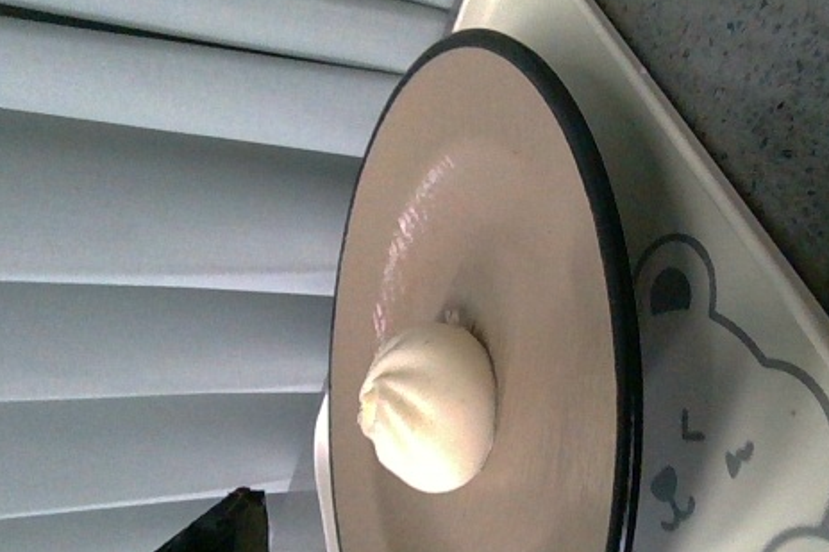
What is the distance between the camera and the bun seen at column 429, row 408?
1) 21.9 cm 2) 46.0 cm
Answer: 1)
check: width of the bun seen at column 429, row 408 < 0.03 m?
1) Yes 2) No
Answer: 2)
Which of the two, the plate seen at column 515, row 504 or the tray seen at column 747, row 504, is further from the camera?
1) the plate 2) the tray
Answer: 1)
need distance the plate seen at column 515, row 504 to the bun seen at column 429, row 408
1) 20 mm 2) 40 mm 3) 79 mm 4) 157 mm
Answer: 2)
